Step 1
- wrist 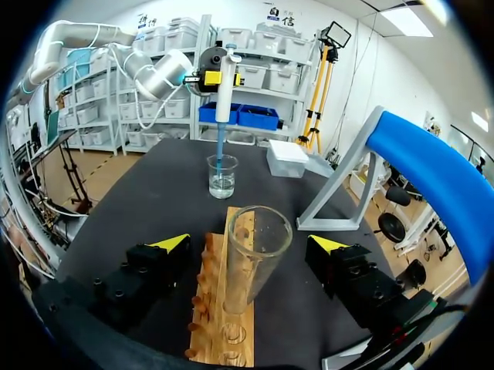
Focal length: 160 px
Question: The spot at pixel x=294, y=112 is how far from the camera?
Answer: 6.5 ft.

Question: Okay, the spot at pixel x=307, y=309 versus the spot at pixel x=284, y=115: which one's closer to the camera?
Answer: The spot at pixel x=307, y=309.

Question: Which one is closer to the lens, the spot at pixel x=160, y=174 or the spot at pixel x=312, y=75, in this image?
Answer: The spot at pixel x=160, y=174.

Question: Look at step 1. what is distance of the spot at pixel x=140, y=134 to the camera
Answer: 5.8 ft.

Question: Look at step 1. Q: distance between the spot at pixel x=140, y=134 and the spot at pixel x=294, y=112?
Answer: 6.9 ft.

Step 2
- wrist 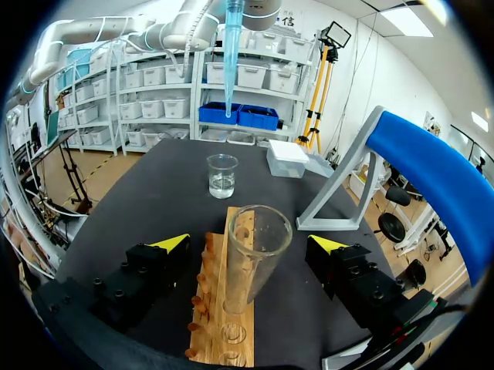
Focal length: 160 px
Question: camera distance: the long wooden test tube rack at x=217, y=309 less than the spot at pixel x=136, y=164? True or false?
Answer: True.

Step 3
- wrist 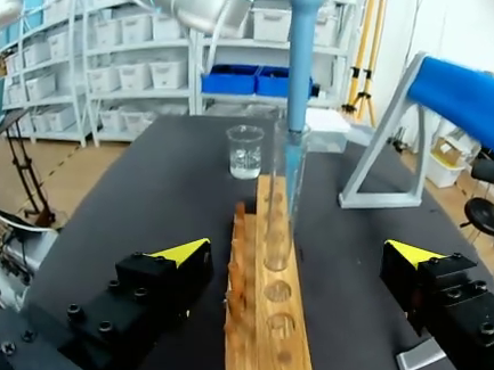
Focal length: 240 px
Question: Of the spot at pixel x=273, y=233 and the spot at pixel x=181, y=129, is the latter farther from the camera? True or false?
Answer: True.

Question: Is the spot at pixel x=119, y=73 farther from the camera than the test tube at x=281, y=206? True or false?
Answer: True.

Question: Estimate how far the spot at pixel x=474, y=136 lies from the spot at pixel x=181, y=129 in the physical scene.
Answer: 2.1 ft.

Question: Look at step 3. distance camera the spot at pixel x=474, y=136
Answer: 0.5 ft.

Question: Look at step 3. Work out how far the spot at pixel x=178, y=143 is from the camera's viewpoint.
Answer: 1.9 ft.

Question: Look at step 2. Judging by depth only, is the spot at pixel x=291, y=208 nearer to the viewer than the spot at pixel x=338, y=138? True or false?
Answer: True.

